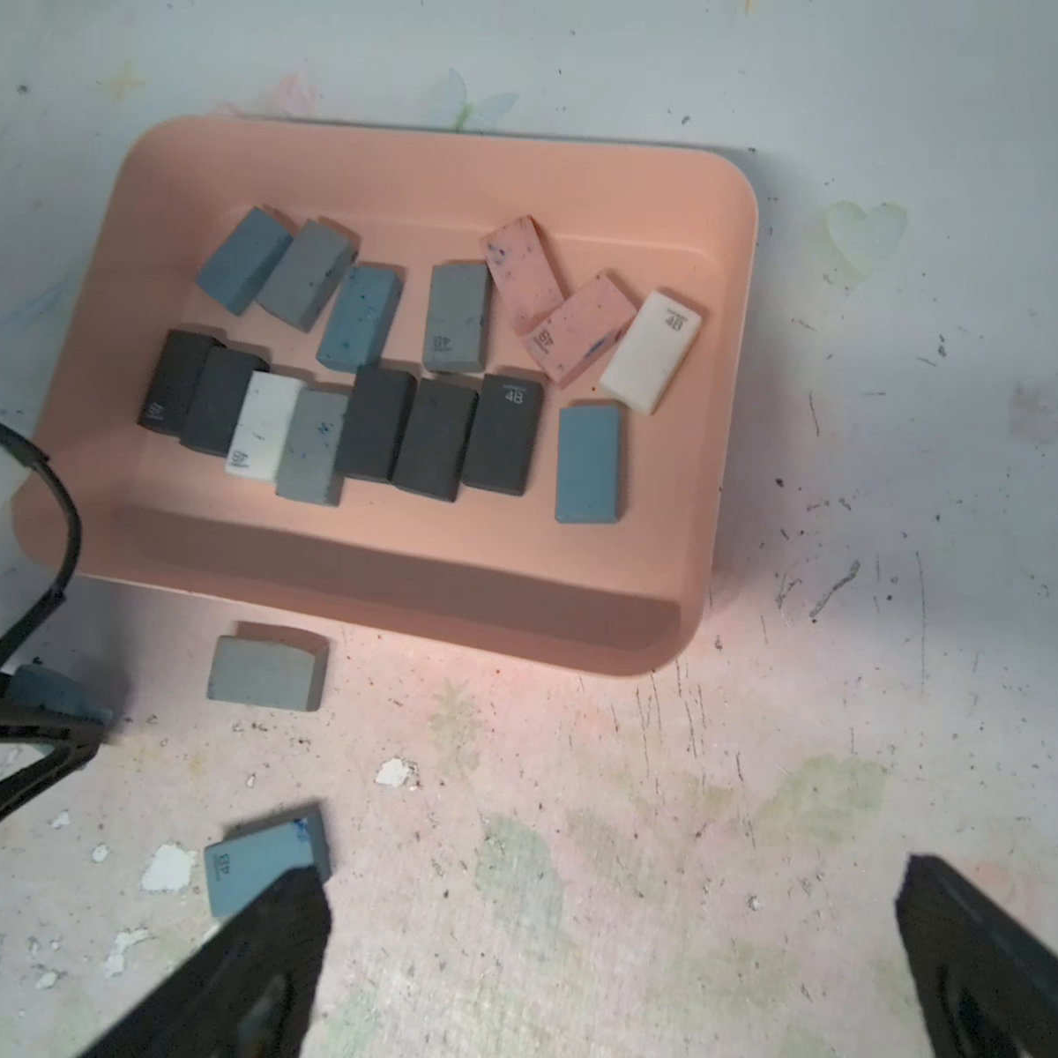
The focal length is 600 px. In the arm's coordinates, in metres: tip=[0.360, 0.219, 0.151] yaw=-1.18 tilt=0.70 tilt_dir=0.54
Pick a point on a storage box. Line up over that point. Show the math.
Storage box: pixel (723, 384)
Going straight down, the gripper lands at: (643, 771)
Offset right in the image ≈ 0.034 m
Offset up in the image ≈ 0.138 m
Image right, in the arm's axes = (cos(yaw), sin(yaw)) = (cos(-1.18), sin(-1.18)) = (0.381, -0.925)
Image up, in the arm's axes = (-sin(yaw), cos(yaw)) = (0.925, 0.381)
Move = offset right × image right + offset up × image up = 0.034 × (0.381, -0.925) + 0.138 × (0.925, 0.381) = (0.141, 0.021) m
Goal = tip + move = (0.360, 0.219) + (0.141, 0.021) = (0.501, 0.240) m
Distance to move = √(0.141² + 0.021²) = 0.143 m
Lined up to begin with (within 0.02 m)? 0.143 ≥ 0.02, so no
